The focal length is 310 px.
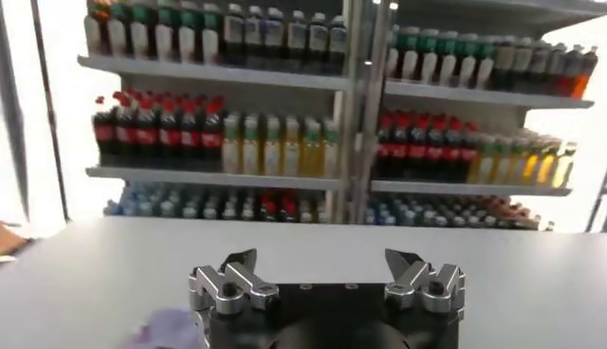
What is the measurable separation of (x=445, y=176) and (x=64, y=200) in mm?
1351

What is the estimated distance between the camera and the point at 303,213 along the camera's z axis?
1.207 meters

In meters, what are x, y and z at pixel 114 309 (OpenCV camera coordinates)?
(-0.224, 0.153, 0.366)

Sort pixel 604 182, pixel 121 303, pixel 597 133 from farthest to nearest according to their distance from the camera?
1. pixel 597 133
2. pixel 604 182
3. pixel 121 303

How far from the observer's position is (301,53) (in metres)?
1.075

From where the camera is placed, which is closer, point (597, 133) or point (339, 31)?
point (339, 31)

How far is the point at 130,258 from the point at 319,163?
0.782m

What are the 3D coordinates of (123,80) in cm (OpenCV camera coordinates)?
(-75.9, -41.9, 131.1)

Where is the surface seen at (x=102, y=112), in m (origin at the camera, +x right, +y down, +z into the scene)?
(-0.679, -0.227, 1.051)

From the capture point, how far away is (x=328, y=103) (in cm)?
142.1

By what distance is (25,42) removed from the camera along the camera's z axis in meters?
1.500

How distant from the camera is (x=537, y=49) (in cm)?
114.8

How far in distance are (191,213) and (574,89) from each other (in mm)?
1544

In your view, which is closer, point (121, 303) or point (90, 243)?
point (121, 303)

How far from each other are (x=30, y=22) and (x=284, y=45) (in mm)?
1324

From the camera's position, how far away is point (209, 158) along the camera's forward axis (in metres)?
1.108

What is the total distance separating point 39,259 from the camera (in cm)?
44.2

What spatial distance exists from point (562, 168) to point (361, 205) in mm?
884

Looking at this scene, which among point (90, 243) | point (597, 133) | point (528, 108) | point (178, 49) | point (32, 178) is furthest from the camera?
point (32, 178)

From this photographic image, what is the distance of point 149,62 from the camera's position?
3.256 ft

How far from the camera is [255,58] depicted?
105.4 cm

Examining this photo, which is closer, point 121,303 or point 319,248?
point 121,303

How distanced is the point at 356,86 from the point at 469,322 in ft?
2.711
